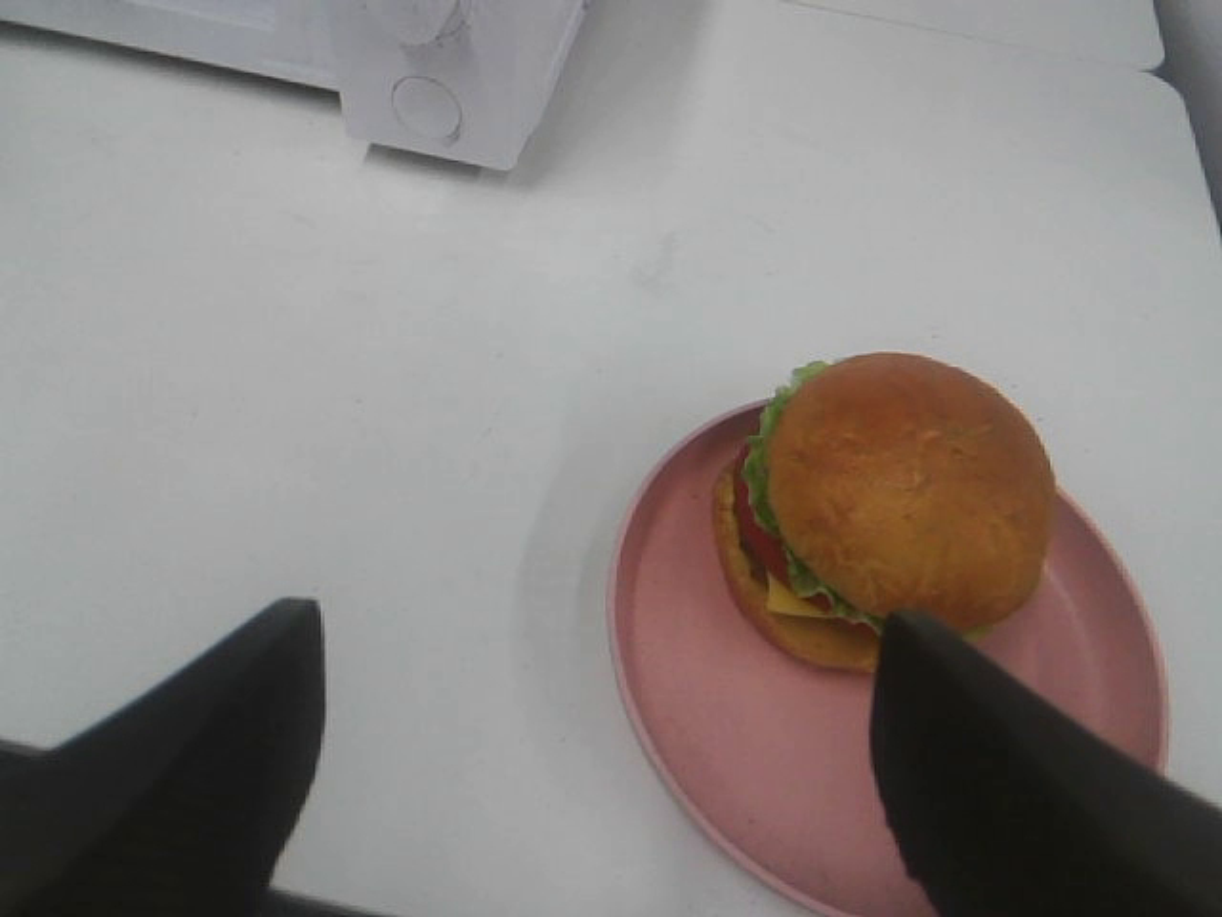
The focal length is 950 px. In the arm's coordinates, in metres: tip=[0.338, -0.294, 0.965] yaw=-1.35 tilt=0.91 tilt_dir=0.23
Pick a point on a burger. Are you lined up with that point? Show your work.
Burger: at (898, 499)
Going straight down, the gripper lands at: (598, 875)
Gap right in the picture ~ 0.093 m
Gap up in the picture ~ 0.100 m
Picture right, in the arm's axes = (cos(yaw), sin(yaw)) = (cos(-1.35), sin(-1.35)) = (0.219, -0.976)
Picture up, in the arm's axes = (-sin(yaw), cos(yaw)) = (0.976, 0.219)
Move = gap right * picture right + gap up * picture up = 0.093 * (0.219, -0.976) + 0.100 * (0.976, 0.219) = (0.118, -0.069) m
Goal = tip + move = (0.338, -0.294) + (0.118, -0.069) = (0.456, -0.363) m
Distance to move = sqrt(0.118**2 + (-0.069)**2) = 0.137 m
Lined up (within 0.02 m)? 0.137 >= 0.02, so no
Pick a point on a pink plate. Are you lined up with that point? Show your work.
Pink plate: at (695, 698)
Going straight down, the gripper lands at: (598, 875)
Gap right in the picture ~ 0.035 m
Gap up in the picture ~ 0.058 m
Picture right, in the arm's axes = (cos(yaw), sin(yaw)) = (cos(-1.35), sin(-1.35)) = (0.219, -0.976)
Picture up, in the arm's axes = (-sin(yaw), cos(yaw)) = (0.976, 0.219)
Move = gap right * picture right + gap up * picture up = 0.035 * (0.219, -0.976) + 0.058 * (0.976, 0.219) = (0.064, -0.021) m
Goal = tip + move = (0.338, -0.294) + (0.064, -0.021) = (0.402, -0.315) m
Distance to move = sqrt(0.064**2 + (-0.021)**2) = 0.067 m
Lined up (within 0.02 m)? 0.067 >= 0.02, so no
